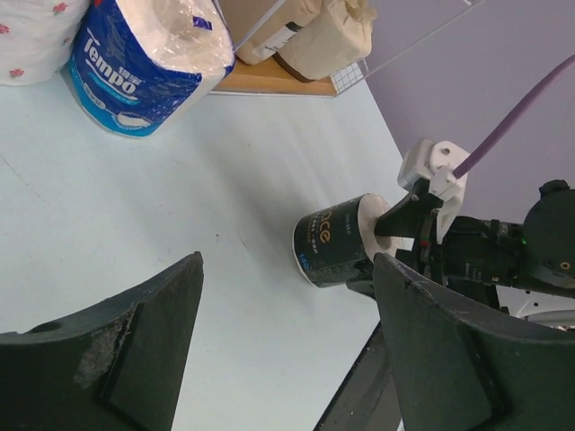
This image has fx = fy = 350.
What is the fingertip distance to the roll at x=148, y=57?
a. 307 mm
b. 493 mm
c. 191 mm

c

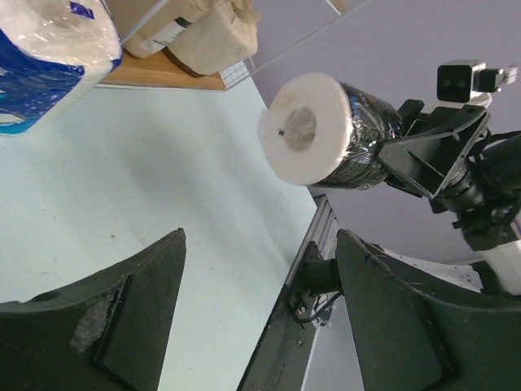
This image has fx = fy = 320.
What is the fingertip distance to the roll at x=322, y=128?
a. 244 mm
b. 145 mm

b

